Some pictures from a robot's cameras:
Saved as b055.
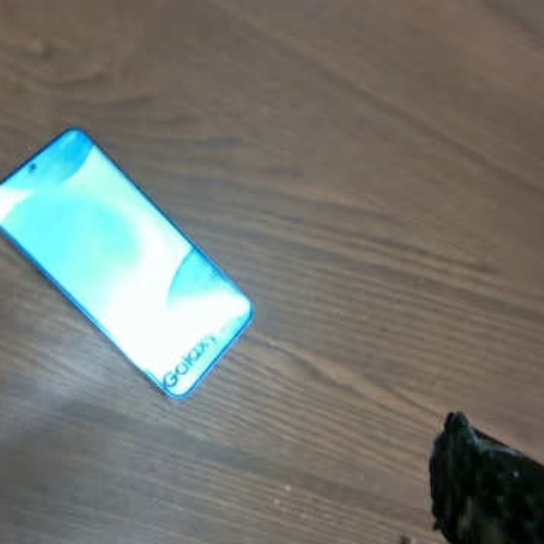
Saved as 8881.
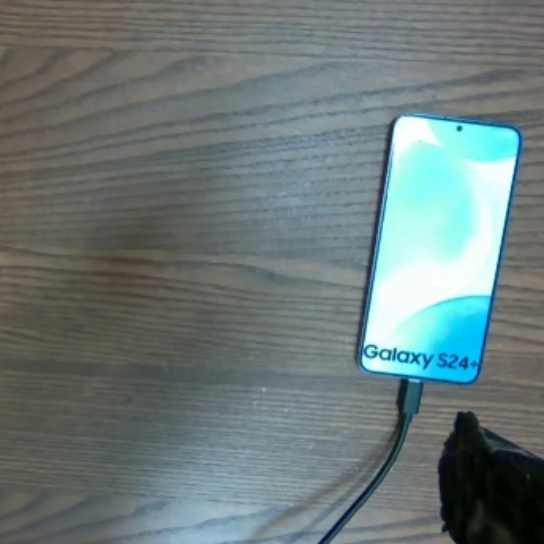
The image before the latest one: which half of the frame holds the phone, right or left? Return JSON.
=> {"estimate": "left"}
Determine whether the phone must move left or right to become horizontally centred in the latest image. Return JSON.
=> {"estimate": "left"}
